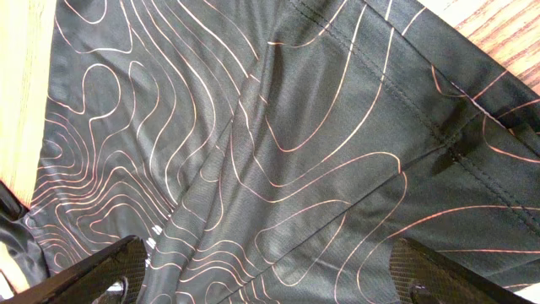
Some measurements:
**How far is the fabric at pixel 280,133 from the fingertips, broken down into sideways, up-down and forward-back? Round it.**
right by 0 inches, up by 1 inch, forward by 3 inches

